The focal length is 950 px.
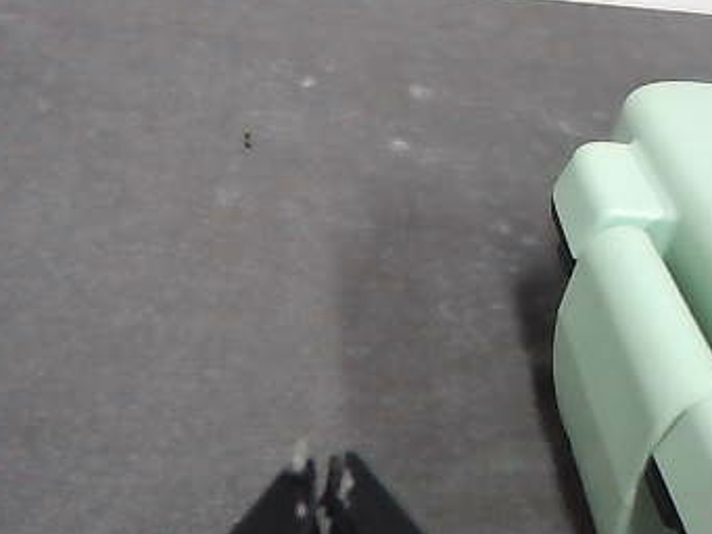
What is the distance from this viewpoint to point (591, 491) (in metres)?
0.27

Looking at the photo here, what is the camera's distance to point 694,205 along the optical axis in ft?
0.90

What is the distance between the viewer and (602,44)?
0.63m

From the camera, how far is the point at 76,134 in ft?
1.45

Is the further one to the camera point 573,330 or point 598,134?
point 598,134

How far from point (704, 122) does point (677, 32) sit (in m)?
0.39

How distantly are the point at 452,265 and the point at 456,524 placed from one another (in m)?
0.14

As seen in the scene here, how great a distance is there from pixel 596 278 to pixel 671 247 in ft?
0.08

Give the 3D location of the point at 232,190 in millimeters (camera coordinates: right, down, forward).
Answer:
(-54, -34, 417)

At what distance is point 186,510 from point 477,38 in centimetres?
43.1

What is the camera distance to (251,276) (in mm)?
365

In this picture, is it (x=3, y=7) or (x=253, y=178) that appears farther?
(x=3, y=7)

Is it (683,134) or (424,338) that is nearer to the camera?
(683,134)

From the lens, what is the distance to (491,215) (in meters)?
0.43

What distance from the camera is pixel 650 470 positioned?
22.0 centimetres

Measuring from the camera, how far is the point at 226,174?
0.43 meters

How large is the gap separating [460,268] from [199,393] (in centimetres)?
13.0

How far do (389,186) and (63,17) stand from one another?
25.6 centimetres

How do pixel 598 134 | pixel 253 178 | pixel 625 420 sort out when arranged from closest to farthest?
pixel 625 420 → pixel 253 178 → pixel 598 134

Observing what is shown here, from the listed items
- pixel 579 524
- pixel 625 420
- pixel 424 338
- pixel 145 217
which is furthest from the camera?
pixel 145 217

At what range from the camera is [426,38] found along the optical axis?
0.61 meters

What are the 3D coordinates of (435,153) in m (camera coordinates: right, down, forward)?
(0.039, -0.056, 0.469)

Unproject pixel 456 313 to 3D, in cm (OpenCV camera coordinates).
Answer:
(3.8, 1.8, 36.0)
